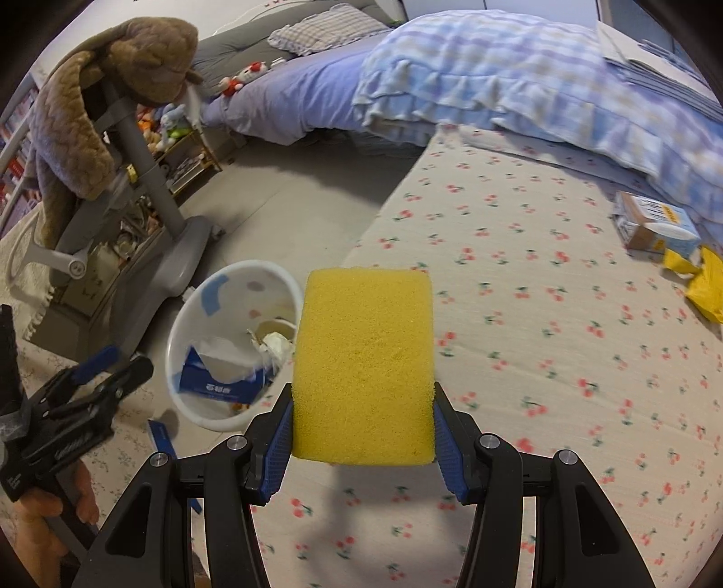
Operator: The yellow sponge less wide than 13cm? Yes or no?
Robot: yes
